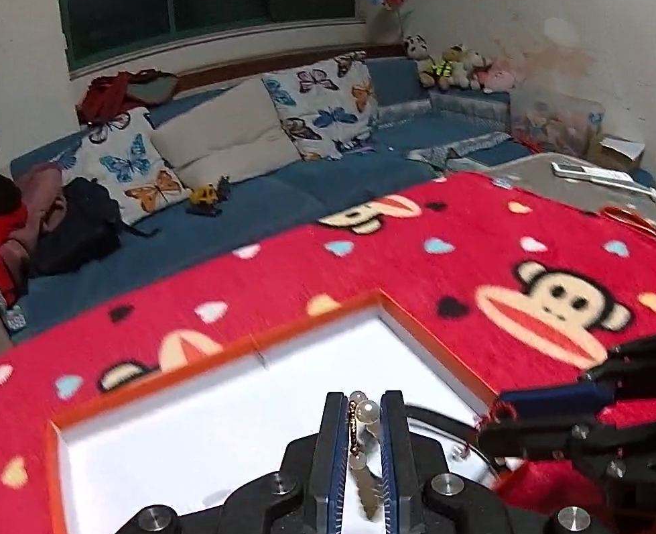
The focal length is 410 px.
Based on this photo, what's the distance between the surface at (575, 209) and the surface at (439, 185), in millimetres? 208 mm
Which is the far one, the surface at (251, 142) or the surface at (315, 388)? the surface at (251, 142)
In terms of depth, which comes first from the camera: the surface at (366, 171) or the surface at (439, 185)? the surface at (439, 185)
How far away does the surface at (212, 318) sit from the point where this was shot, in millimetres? 387 mm
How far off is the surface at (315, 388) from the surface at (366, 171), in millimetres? 1399 mm
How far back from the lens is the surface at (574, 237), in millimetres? 450 mm
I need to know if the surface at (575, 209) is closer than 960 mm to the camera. yes
